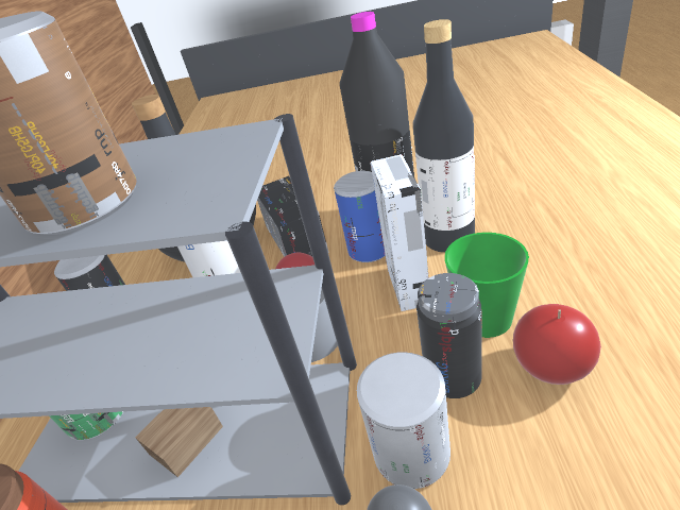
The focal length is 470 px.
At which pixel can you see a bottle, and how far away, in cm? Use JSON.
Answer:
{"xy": [374, 98], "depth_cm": 61.2}

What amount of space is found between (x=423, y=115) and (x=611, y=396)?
1.217 ft

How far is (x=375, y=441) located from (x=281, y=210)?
1.312 feet

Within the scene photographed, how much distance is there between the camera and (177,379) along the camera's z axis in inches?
14.99

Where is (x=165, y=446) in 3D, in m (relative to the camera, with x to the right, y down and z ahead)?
(-0.174, 0.191, 0.471)

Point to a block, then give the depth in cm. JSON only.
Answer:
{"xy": [179, 436], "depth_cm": 47.7}

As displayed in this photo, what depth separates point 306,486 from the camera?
1.471ft

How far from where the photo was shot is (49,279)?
3.006 feet

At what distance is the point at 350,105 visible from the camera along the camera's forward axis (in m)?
0.634

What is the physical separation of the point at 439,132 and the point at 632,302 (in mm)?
303

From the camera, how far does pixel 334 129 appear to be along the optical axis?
43.84 inches

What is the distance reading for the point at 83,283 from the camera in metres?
0.609

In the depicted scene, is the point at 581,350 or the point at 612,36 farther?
the point at 612,36

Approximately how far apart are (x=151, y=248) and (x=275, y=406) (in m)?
0.314

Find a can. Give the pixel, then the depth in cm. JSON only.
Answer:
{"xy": [406, 418], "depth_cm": 36.9}

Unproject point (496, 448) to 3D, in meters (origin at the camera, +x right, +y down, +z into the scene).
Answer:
(0.149, 0.184, 0.448)

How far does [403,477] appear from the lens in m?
0.419

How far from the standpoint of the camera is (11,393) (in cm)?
40.4

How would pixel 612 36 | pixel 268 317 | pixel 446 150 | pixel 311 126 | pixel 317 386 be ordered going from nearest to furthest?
pixel 268 317, pixel 317 386, pixel 446 150, pixel 311 126, pixel 612 36

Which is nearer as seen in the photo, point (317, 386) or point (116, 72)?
point (317, 386)
